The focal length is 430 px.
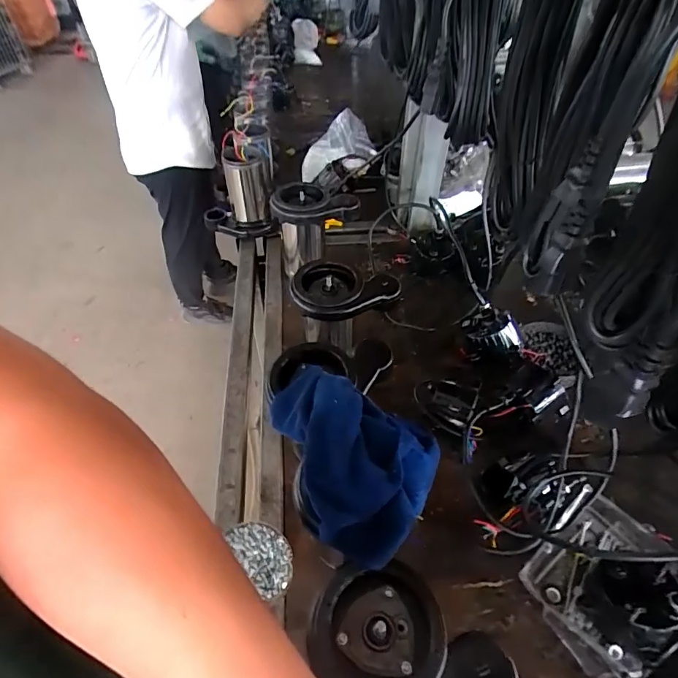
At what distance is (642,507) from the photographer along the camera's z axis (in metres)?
0.656

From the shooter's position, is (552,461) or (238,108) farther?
(238,108)

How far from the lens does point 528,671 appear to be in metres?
0.496

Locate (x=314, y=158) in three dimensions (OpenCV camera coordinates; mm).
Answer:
(-67, -489, 1176)

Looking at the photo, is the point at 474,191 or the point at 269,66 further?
the point at 269,66

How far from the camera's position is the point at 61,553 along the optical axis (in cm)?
20.5

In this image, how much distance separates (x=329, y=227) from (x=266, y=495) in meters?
0.691

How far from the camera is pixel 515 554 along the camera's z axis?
55.4cm

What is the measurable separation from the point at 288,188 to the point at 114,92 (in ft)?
2.673

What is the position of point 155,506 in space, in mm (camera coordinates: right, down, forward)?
(-100, 92, 236)

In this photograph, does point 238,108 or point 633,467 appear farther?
point 238,108

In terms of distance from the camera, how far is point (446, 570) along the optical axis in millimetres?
577

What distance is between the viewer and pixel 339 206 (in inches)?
32.92

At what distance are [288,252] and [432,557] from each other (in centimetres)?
71.8

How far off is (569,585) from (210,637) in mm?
504

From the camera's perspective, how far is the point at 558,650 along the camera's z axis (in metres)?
0.511

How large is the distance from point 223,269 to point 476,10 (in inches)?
62.56

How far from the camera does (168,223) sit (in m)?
1.466

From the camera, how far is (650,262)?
0.327 meters

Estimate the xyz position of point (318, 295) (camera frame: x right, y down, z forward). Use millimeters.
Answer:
(-31, -68, 677)

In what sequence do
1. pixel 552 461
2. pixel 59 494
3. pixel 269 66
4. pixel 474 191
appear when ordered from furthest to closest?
pixel 269 66 > pixel 474 191 > pixel 552 461 > pixel 59 494

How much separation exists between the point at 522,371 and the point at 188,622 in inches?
23.98

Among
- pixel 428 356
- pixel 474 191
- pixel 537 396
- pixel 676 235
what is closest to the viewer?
pixel 676 235
